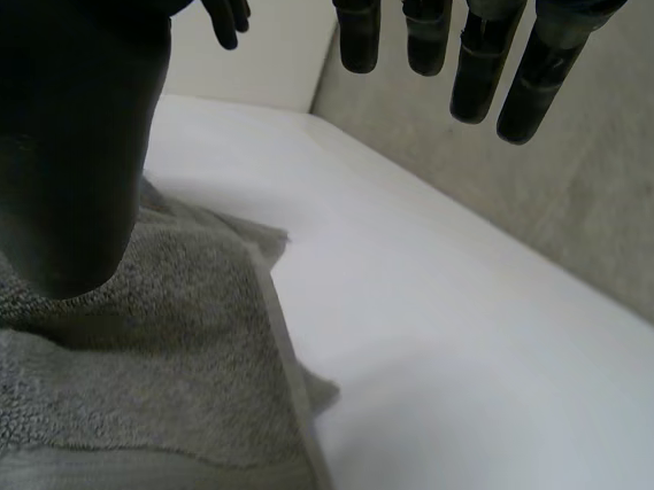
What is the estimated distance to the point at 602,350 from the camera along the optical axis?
0.47 m

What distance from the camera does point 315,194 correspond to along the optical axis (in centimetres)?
60.0

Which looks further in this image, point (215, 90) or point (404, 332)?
point (215, 90)

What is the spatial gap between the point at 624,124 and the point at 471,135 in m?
0.23

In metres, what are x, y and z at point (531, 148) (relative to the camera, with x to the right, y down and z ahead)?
(0.311, -0.147, 0.677)

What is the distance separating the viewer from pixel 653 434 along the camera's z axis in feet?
1.21

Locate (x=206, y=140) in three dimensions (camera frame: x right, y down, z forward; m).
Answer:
(-0.177, -0.154, 0.669)

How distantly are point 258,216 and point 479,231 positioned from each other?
0.36 meters

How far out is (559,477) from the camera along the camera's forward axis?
0.956 feet

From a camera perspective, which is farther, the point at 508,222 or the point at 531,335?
the point at 508,222

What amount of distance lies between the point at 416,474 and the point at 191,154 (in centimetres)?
48.6

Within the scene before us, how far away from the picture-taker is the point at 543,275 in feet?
1.99

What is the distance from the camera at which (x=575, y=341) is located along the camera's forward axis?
0.47 metres

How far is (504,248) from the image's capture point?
652mm

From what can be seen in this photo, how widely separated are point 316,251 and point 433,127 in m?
0.45

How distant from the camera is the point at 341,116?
3.177ft

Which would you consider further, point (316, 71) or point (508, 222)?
point (316, 71)
